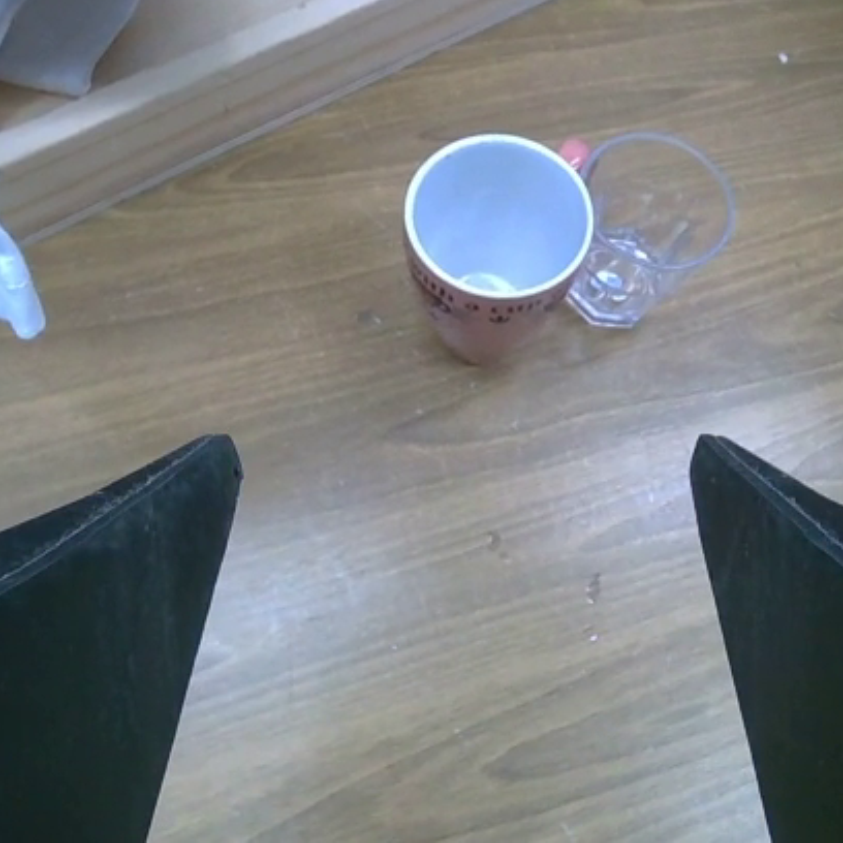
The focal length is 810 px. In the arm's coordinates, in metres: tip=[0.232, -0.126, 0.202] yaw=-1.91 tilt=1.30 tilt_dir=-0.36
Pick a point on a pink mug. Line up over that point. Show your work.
Pink mug: pixel (498, 207)
Spot straight below the gripper: (432, 600)
Gap right in the picture ≈ 0.020 m
Gap up in the picture ≈ 0.147 m
Picture right, in the arm's axes = (cos(yaw), sin(yaw)) = (cos(-1.91), sin(-1.91)) = (-0.333, -0.943)
Picture up, in the arm's axes = (-sin(yaw), cos(yaw)) = (0.943, -0.333)
Move = gap right · picture right + gap up · picture up = 0.020 · (-0.333, -0.943) + 0.147 · (0.943, -0.333) = (0.132, -0.068) m
Target = tip + move = (0.232, -0.126) + (0.132, -0.068) = (0.364, -0.194) m
Distance to move = √(0.132² + (-0.068)²) = 0.148 m
Lined up already (within 0.02 m)? 0.148 ≥ 0.02, so no
